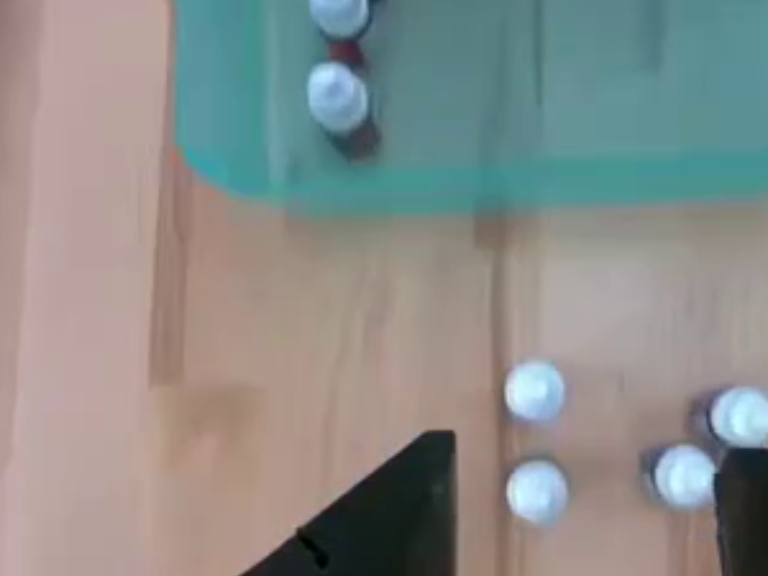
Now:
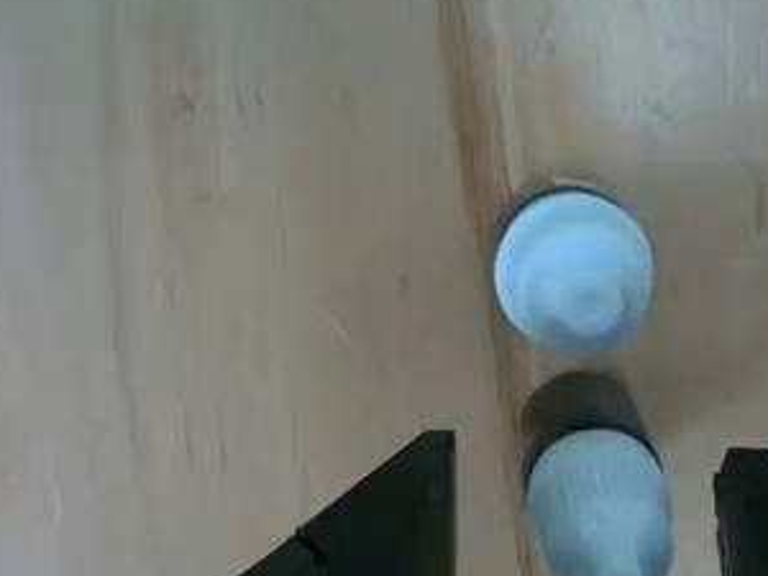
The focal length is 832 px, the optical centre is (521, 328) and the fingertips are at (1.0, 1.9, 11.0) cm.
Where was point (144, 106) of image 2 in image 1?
[363, 319]
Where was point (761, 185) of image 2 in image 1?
[622, 376]
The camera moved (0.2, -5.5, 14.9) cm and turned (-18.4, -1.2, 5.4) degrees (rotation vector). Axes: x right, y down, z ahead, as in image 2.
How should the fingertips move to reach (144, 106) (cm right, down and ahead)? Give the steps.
Match in image 1: (363, 319)
Lens distortion: small
With the camera's turn undone = (363, 319) rotated by (18.4, 1.2, -5.4) degrees = (360, 58)
Parallax in x = 360 - 144 = 216 px
Pixels from centre = 360 - 521 = -161 px
Depth = (focal length × move right - pixels from centre × move ahead) / parallax = (832 × 0.2 - (-161) × 14.9) / 216 = (166.4 - (-2398.9)) / 216 = 2565.3 / 216 = 11.9 cm
Right of the camera = (x - centre x) × depth / focal length = (144 - 521) × 11.9 / 832 = -5.4 cm
Down from the camera = (y - centre y) × depth / focal length = (106 - 328) × 11.9 / 832 = -3.2 cm
From the fingertips = (right, down, depth) - fingertips = (-5.4, -3.2, 11.9) - (1.0, 1.9, 11.0) = (-6.4, -5.1, 0.9) cm
Between the fingers? no
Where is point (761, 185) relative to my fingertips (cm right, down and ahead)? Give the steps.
Match in image 1: (622, 376)
Lens distortion: small
With the camera's turn undone = (622, 376) rotated by (18.4, 1.2, -5.4) degrees = (635, 92)
Parallax in x = 635 - 761 = -126 px
Pixels from centre = 635 - 521 = 114 px
Depth = (focal length × move right - pixels from centre × move ahead) / parallax = (832 × 0.2 - 114 × 14.9) / (-126) = (166.4 - 1698.6) / (-126) = -1532.2 / (-126) = 12.2 cm
Right of the camera = (x - centre x) × depth / focal length = (761 - 521) × 12.2 / 832 = 3.5 cm
Down from the camera = (y - centre y) × depth / focal length = (185 - 328) × 12.2 / 832 = -2.1 cm
From the fingertips = (right, down, depth) - fingertips = (3.5, -2.1, 12.2) - (1.0, 1.9, 11.0) = (2.5, -4.0, 1.2) cm
Between the fingers? no
